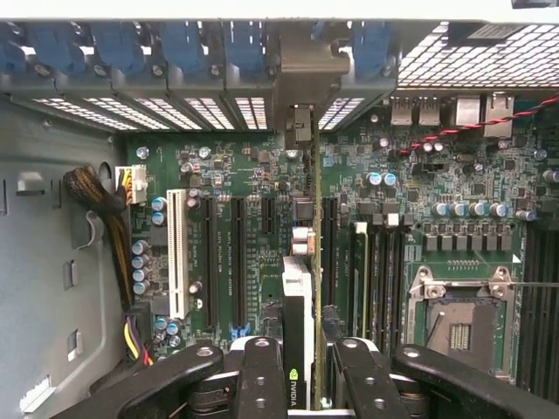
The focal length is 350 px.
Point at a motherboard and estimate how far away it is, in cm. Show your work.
Location: (425, 222)
Edges: (131, 223), (525, 250)
Apparent span = √((525 - 131)² + (250 - 223)²) = 395 px
Real span ≈ 27.6 cm
Depth = focal length · real span / apparent span = 350 · 27.6 / 395 = 24.5 cm
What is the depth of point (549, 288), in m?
0.241
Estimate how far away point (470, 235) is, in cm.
23.6
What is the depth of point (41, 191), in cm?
15.7
